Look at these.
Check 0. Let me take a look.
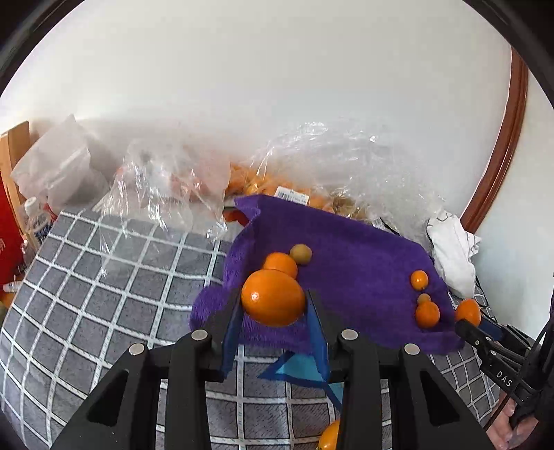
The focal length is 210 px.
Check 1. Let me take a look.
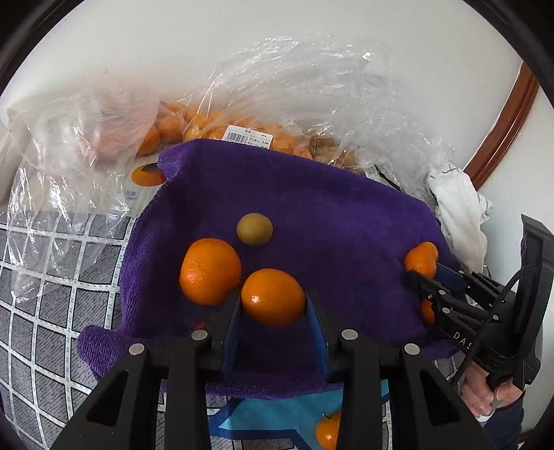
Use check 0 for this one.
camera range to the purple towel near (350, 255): 31.4 cm
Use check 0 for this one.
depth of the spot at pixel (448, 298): 25.0 cm
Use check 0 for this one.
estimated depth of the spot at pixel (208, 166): 30.2 cm
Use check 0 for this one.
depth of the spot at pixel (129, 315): 16.1 cm
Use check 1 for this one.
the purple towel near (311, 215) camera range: 21.4 cm
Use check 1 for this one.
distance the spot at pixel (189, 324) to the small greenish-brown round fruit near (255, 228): 8.3 cm
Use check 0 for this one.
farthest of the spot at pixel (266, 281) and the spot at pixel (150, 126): the spot at pixel (150, 126)
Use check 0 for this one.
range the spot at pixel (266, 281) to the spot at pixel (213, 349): 4.5 cm
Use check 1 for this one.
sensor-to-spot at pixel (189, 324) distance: 12.0 cm
